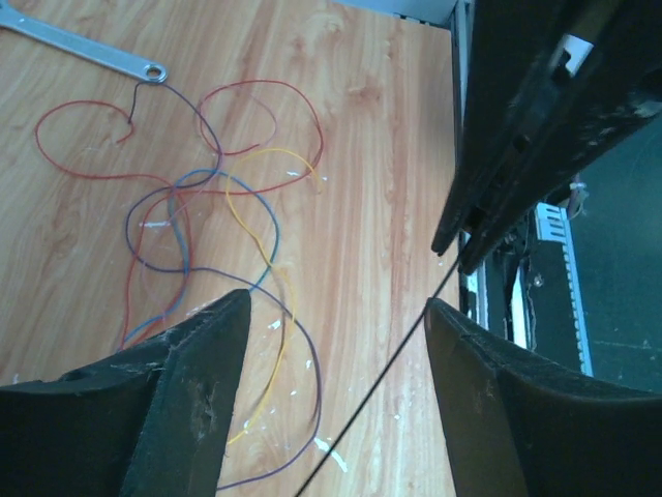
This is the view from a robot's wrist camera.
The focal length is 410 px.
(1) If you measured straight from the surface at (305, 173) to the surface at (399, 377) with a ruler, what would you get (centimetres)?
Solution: 22.1 cm.
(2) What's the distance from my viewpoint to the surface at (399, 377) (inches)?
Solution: 13.9 in.
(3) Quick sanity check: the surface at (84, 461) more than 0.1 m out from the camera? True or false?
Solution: False.
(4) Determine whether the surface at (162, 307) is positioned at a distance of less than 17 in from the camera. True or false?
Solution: True.
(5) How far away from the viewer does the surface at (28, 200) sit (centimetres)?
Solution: 35.3 cm.
